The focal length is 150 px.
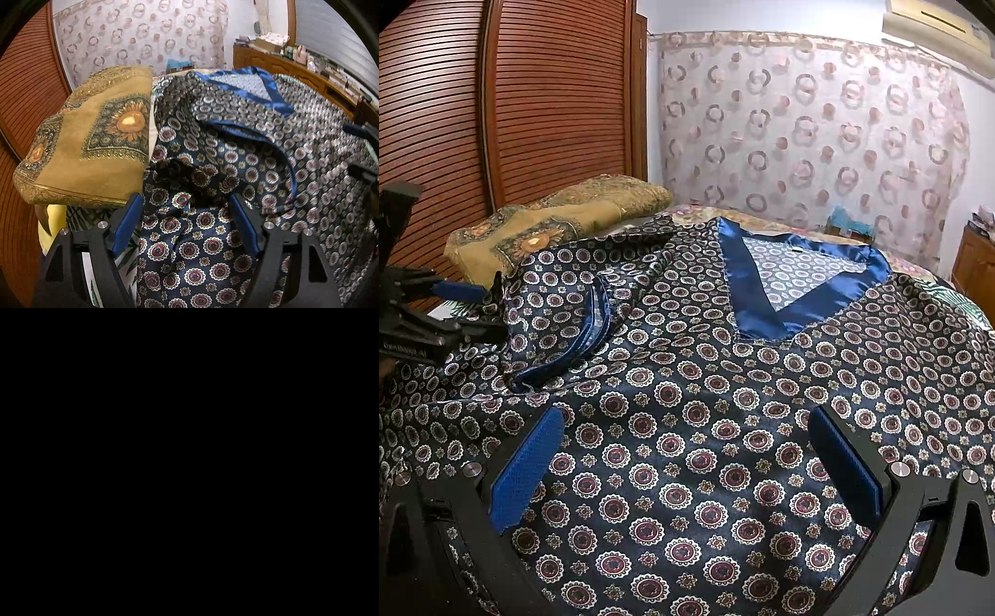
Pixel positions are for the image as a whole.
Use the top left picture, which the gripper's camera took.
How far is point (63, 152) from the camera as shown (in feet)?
0.386

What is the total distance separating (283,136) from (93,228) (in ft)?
0.737

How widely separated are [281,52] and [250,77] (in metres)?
1.627

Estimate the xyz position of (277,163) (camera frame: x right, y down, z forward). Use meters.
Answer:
(0.102, 0.005, 0.141)

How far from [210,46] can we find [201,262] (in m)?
2.210

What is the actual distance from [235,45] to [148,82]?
87.60 inches

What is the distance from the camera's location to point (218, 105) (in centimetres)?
22.0

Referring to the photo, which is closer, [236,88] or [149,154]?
[149,154]

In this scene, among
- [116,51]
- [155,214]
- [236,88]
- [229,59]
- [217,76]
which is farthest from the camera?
[229,59]

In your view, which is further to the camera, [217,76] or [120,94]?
[217,76]

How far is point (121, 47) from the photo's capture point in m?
1.286

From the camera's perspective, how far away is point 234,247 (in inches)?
3.79

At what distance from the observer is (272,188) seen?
0.406ft

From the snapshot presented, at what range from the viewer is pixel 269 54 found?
114.8 centimetres

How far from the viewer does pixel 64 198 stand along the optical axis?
0.088 metres

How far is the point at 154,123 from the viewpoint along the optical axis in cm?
17.6

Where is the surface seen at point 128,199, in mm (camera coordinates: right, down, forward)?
(-44, 31, 103)
